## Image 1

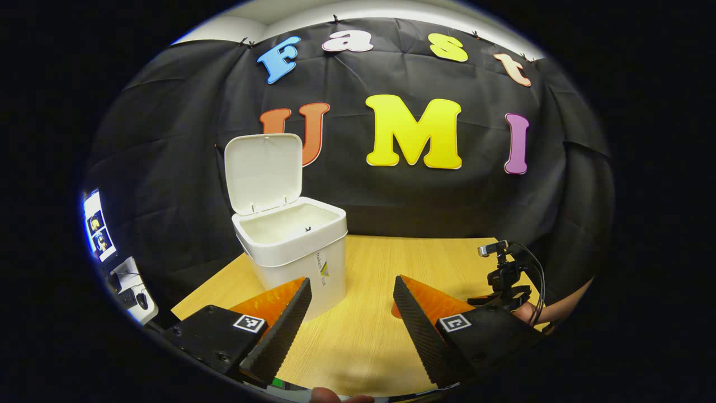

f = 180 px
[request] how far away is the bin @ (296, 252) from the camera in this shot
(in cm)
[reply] 26.6 cm
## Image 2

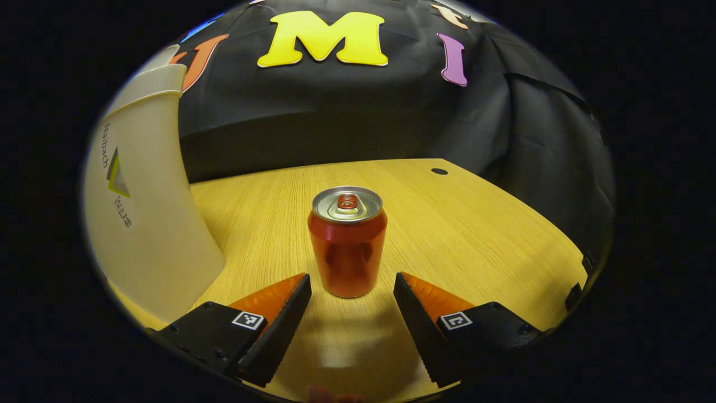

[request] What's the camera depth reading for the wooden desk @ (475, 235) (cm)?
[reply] 23.9 cm
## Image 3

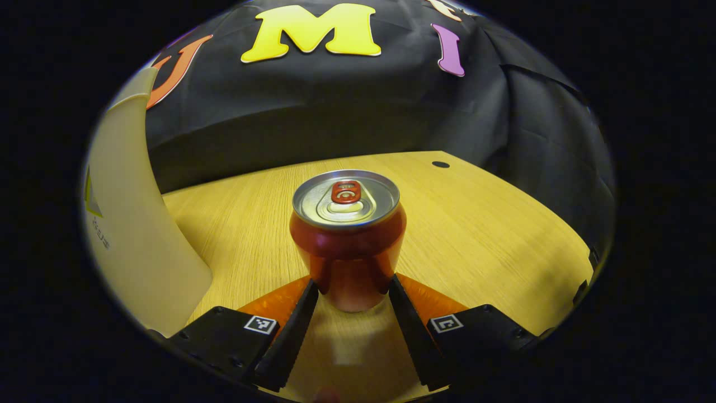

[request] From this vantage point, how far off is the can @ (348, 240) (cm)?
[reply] 7.3 cm
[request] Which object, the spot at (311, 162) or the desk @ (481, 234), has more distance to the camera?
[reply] the spot at (311, 162)
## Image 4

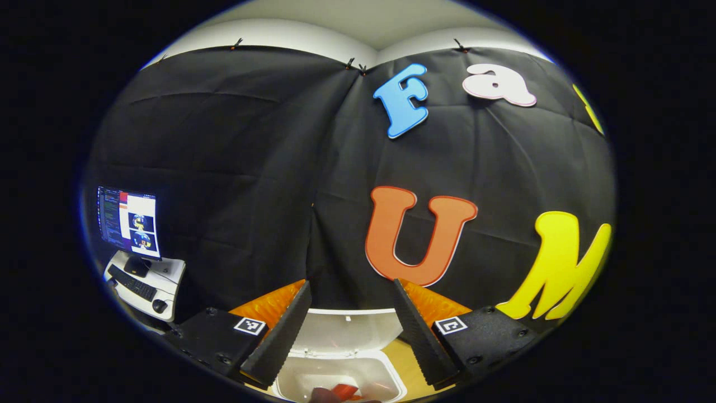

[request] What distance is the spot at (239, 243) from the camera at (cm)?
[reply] 61.6 cm
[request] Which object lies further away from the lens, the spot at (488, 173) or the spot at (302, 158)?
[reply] the spot at (302, 158)
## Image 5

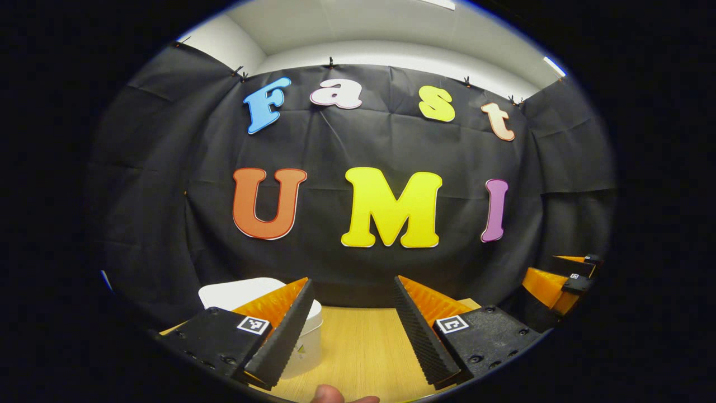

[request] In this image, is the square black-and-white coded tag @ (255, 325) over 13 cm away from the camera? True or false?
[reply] false
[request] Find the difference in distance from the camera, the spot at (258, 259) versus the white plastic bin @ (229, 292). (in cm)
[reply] 30.5 cm
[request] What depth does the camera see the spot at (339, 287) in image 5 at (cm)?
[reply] 57.4 cm
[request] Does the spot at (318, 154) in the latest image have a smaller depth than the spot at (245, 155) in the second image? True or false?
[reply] false
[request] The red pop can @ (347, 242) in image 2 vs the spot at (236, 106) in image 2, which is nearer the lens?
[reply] the red pop can @ (347, 242) in image 2
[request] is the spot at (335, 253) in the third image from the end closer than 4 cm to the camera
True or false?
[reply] false
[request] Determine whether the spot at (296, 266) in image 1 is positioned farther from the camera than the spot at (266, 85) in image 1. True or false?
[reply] false
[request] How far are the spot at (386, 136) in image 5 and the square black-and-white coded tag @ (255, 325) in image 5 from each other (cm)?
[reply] 67.6 cm
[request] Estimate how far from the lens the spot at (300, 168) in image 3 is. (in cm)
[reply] 42.7 cm
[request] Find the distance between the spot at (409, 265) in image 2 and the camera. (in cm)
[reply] 19.8 cm
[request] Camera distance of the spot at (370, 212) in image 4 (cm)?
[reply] 55.4 cm
